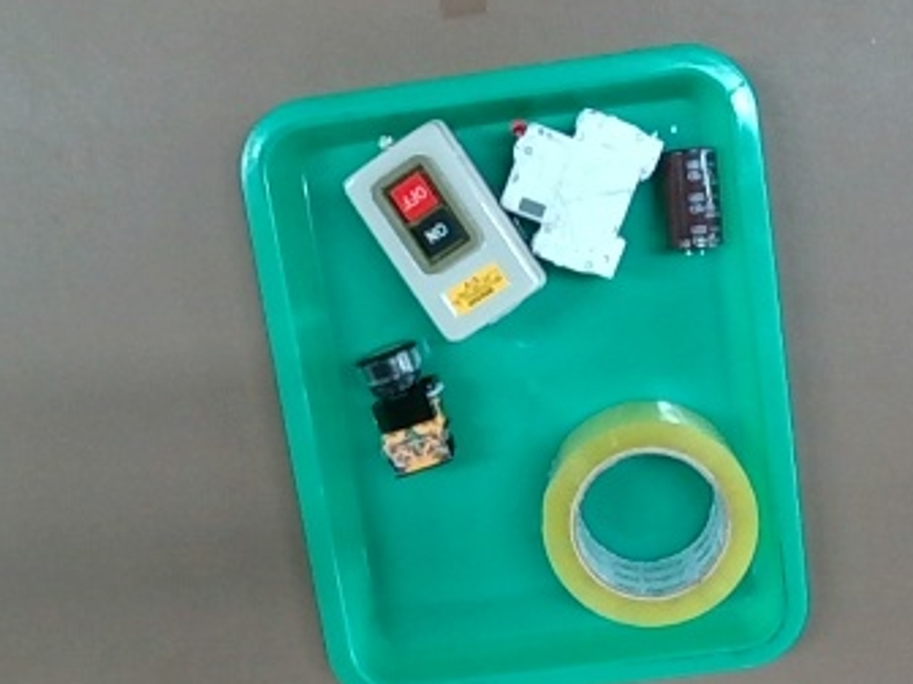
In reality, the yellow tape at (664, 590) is 109 millimetres wide.
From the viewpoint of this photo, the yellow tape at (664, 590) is 552 millimetres away.
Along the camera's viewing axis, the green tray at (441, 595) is 598 millimetres out.
